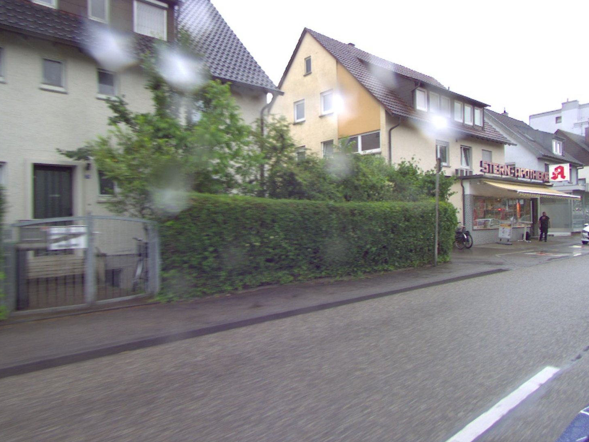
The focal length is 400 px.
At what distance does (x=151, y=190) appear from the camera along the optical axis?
7.32 meters

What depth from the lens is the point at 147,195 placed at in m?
7.36

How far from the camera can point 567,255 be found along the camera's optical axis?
16.3 m

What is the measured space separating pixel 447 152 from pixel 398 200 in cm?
1340

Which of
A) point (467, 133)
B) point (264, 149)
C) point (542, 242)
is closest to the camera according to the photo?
point (264, 149)

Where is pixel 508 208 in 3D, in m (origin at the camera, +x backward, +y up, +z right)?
(-27.78, 0.82, 14.20)

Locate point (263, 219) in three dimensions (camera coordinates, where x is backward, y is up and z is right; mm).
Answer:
(-7665, 32, -592)

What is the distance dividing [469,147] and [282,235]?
20.7 meters

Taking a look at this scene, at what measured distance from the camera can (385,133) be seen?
1906 centimetres

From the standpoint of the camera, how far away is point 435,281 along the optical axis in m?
9.01

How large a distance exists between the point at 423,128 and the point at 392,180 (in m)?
8.92

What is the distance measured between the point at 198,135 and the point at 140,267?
2.71 metres

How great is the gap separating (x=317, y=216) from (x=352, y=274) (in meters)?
1.86

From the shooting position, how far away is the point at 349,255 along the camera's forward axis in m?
9.37

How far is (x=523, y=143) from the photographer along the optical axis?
32773mm

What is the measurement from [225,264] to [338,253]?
2977 mm

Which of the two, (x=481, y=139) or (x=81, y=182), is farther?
(x=481, y=139)

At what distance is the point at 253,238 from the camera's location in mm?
7476

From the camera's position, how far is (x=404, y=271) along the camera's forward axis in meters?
10.7

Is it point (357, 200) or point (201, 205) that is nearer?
point (201, 205)

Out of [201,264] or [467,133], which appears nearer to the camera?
[201,264]

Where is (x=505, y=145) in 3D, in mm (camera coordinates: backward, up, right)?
(-27743, 4858, 14033)

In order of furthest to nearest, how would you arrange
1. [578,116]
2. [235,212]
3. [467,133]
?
[578,116]
[467,133]
[235,212]
